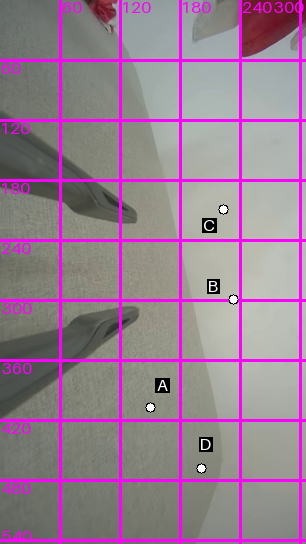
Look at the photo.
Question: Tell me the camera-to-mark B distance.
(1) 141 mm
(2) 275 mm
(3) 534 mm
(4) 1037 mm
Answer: 3

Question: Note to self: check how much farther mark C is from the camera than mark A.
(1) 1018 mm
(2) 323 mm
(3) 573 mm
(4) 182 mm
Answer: 2

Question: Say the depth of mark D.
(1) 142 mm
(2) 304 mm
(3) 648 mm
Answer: 2

